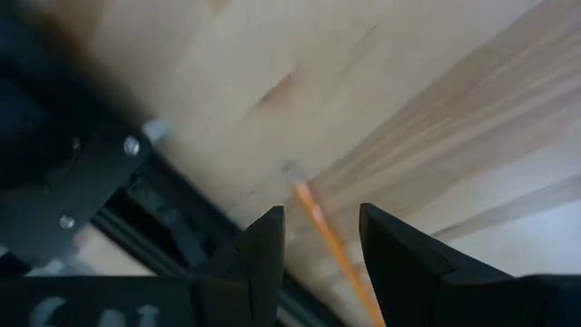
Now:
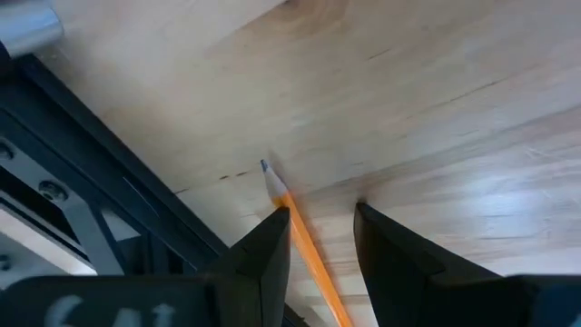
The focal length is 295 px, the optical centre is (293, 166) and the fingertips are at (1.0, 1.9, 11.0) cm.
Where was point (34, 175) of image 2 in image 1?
[155, 205]
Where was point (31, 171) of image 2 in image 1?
[154, 201]
